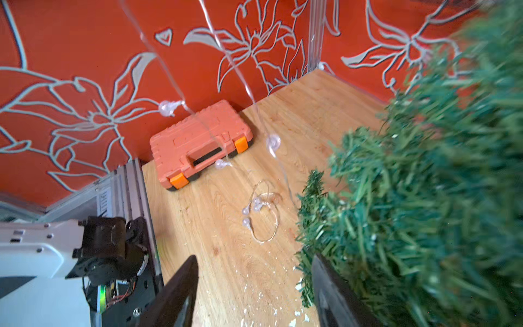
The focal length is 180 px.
Check the length of the orange tool case.
26.4 cm
